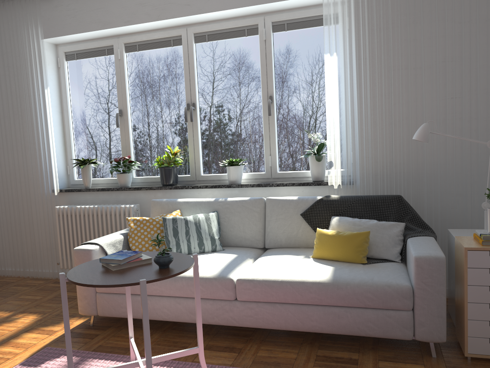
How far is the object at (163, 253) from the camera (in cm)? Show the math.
Opposite edges: (159, 233), (164, 268)
Physical size ≈ 17.6 cm
Apparent size = sqrt((164 - 159)^2 + (268 - 233)^2) = 35 px
Focal length ≈ 420 px
Distance from the camera = focal length * physical size / apparent size = 420 * 17.6 / 35 = 211.2 cm
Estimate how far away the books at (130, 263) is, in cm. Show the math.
Opposite edges: (105, 266), (151, 257)
Physical size ≈ 24.3 cm
Apparent size = sqrt((151 - 105)^2 + (266 - 257)^2) = 47 px
Distance from the camera = focal length * physical size / apparent size = 420 * 24.3 / 47 = 217.1 cm
